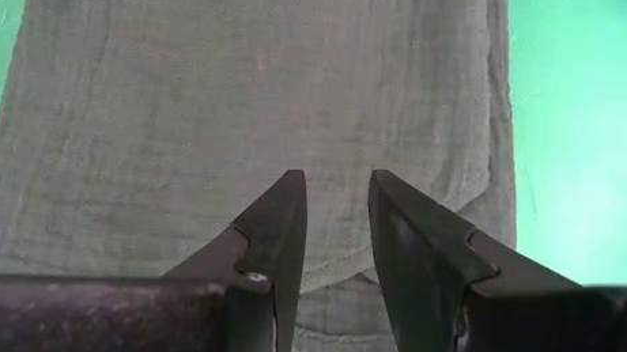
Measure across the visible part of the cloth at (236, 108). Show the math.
Physical span ≈ 20.9 cm
Opposite edges: (0, 108), (509, 108)
Apparent span = 509 − 0 = 509 px
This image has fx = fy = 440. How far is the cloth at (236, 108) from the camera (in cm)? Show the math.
Depth = focal length × physical span ÷ apparent span = 440 × 20.9 ÷ 509 = 18.1 cm
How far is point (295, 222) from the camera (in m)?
0.079
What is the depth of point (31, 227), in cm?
16.0
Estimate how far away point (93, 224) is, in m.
0.166
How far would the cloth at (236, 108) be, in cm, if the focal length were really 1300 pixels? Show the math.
Depth = focal length × physical span ÷ apparent span = 1300 × 20.9 ÷ 509 = 53.4 cm
